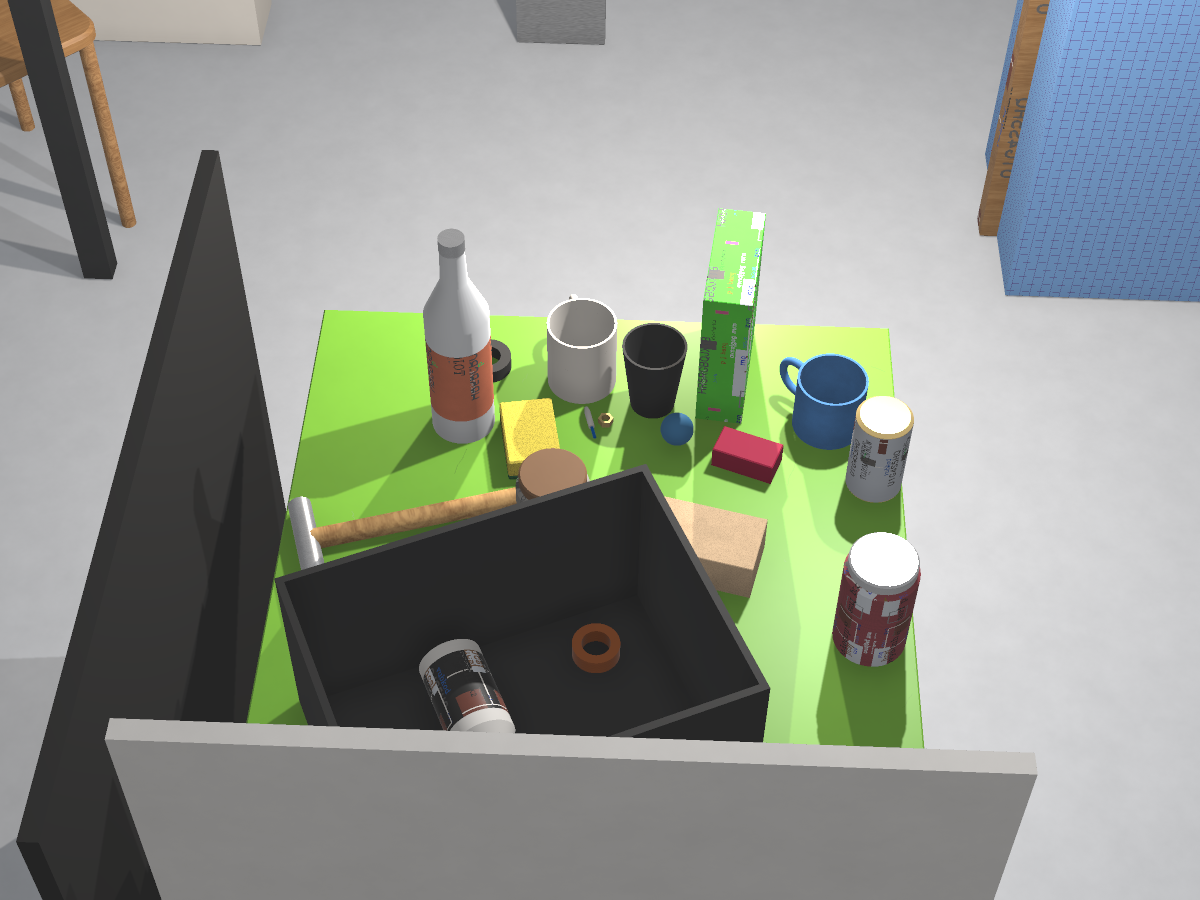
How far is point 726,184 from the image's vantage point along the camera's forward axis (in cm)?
376.1

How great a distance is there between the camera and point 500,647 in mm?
2085

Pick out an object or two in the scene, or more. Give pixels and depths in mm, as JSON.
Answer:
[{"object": "ball", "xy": [677, 429], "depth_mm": 2253}, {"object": "bottle", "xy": [458, 348], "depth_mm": 2156}]

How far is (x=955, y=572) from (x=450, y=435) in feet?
3.86

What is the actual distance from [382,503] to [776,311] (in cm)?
147.0

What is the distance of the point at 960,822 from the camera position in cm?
156.1

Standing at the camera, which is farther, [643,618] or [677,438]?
[677,438]

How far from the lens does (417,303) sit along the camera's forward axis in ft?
11.60

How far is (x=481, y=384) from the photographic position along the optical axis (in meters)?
2.22

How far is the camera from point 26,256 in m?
3.61

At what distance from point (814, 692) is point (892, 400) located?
1.163 ft

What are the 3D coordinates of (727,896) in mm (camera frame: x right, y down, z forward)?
(113, 394, 1673)

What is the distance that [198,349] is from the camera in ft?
7.15

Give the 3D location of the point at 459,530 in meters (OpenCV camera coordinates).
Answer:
(-0.142, 0.082, 1.921)

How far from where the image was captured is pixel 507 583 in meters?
2.02

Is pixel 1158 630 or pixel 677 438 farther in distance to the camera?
pixel 1158 630

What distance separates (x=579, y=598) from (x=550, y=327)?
375 mm

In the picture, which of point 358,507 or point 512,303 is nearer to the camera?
point 358,507
